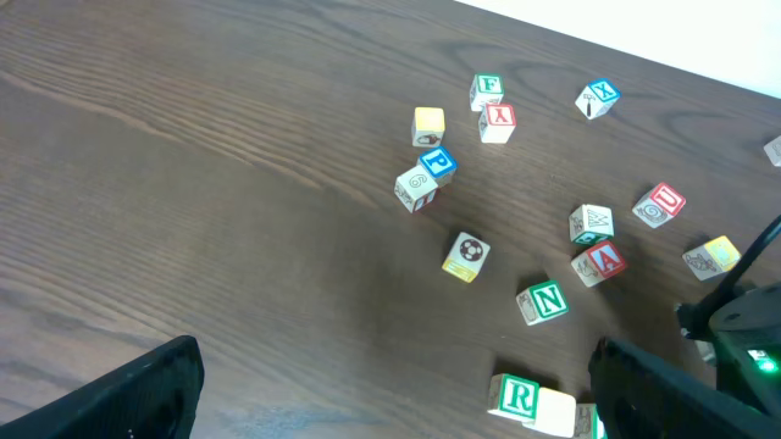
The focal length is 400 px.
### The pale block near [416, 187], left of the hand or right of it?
Right.

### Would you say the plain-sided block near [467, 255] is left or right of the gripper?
Right.

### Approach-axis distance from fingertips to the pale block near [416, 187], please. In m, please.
0.285 metres.

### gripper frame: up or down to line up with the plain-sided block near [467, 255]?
Down.

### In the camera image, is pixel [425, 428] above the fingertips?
No.

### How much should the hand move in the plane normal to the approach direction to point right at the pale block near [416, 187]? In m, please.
Right by 0.022 metres, down by 0.067 metres.

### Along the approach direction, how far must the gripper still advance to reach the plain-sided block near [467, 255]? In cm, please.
23.4 centimetres.

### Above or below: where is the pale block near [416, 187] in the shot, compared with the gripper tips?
Above.

